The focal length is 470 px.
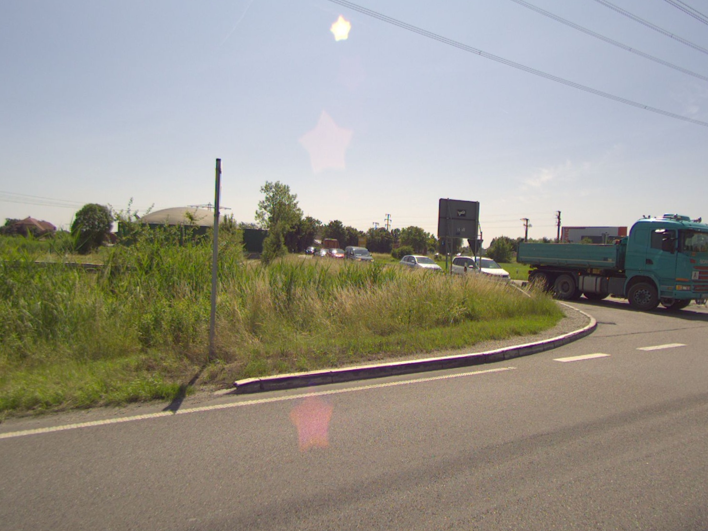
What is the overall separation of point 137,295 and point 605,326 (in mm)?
11199

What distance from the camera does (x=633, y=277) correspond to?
19.0 metres

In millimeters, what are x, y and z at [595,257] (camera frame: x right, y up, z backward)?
(9941, 305, -19786)

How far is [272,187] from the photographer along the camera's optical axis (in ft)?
220

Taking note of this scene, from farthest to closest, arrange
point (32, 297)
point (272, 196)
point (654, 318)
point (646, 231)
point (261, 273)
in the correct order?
point (272, 196), point (646, 231), point (654, 318), point (261, 273), point (32, 297)

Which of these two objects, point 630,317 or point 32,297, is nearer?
point 32,297

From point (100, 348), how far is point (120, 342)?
1.57 ft

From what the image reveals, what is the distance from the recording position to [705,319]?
14.9 m

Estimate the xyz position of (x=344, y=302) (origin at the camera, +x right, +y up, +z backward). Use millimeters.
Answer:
(-202, -753, -9954)

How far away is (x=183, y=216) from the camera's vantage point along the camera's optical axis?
58.1ft

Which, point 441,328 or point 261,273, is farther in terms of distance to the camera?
point 261,273

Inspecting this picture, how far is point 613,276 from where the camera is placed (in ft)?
62.7

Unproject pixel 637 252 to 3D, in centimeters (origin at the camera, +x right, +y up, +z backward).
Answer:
(1081, 46, -1837)

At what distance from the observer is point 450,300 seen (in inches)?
479

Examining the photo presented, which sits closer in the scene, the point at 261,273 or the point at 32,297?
the point at 32,297

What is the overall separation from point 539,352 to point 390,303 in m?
3.25

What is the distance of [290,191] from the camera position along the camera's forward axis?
66669 millimetres

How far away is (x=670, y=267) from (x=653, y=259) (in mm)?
602

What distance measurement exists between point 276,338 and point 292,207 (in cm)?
6302

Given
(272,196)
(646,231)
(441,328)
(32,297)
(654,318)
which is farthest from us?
(272,196)

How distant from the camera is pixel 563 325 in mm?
11987

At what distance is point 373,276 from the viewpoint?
12856 mm

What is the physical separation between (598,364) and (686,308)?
1355 cm
